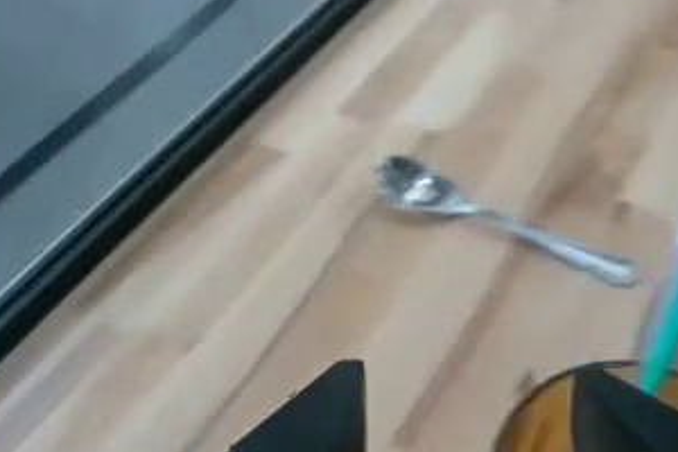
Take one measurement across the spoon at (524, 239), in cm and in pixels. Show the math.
True size: about 17.6 cm
Opposite edges: (376, 170), (626, 286)
Size in the image = sqrt((626 - 376)^2 + (286 - 170)^2) = 276 px
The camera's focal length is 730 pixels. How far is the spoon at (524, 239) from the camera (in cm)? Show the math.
Distance = focal length * true size / size in the image = 730 * 17.6 / 276 = 46.6 cm
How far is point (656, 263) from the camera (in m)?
0.46
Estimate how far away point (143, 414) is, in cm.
40.9
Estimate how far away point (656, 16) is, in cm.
60.9
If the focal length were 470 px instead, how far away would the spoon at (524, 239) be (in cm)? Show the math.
Distance = focal length * true size / size in the image = 470 * 17.6 / 276 = 30.0 cm
